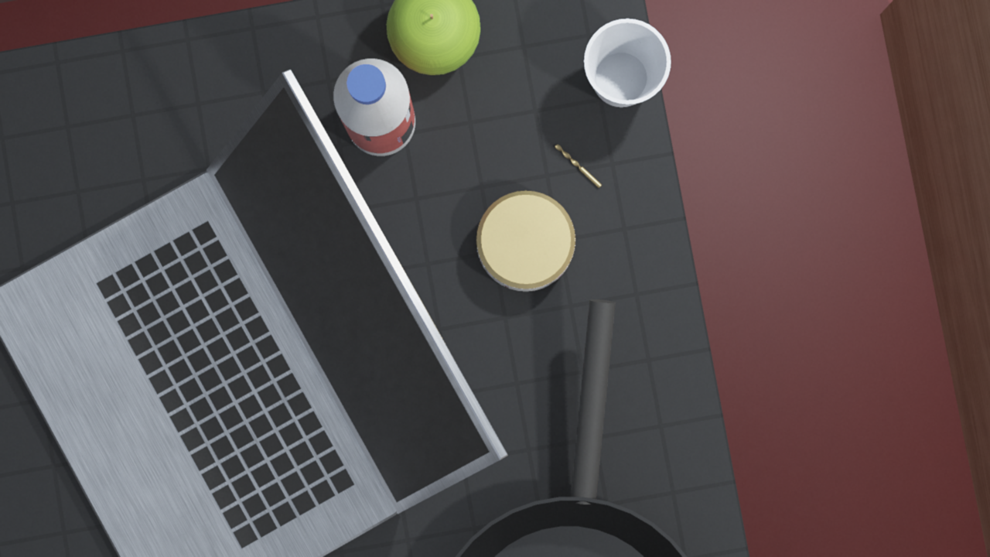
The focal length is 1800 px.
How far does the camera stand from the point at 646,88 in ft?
5.17

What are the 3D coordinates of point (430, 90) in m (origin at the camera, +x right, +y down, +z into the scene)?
(-0.057, -0.166, 1.589)

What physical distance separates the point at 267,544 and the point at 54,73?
45.6 centimetres

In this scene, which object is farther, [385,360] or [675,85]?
[675,85]

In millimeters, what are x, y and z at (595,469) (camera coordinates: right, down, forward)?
(85, 161, 1515)

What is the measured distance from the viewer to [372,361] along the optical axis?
146.8 cm

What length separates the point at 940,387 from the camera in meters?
2.17

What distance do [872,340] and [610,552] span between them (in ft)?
2.41

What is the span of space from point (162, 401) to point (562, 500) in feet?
1.17

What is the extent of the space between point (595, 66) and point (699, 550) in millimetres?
431

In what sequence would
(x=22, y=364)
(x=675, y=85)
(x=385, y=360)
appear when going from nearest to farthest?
(x=385, y=360)
(x=22, y=364)
(x=675, y=85)

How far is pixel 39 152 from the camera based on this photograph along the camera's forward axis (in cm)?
158.5

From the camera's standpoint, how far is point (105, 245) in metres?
1.57

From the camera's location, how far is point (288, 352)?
155.9 centimetres

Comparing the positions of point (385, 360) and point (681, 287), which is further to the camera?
point (681, 287)

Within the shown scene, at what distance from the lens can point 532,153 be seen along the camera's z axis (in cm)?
158.5

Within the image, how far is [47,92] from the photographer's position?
1.59 meters
